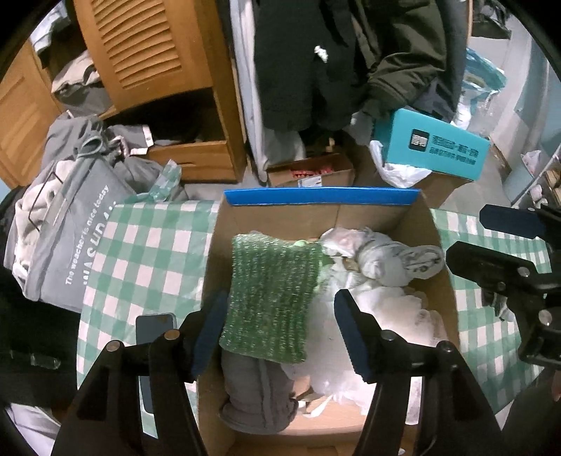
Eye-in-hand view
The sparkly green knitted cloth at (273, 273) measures 6.5 centimeters across.
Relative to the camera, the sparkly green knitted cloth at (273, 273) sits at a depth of 17.5 centimeters.
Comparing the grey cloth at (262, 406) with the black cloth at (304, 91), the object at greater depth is the black cloth.
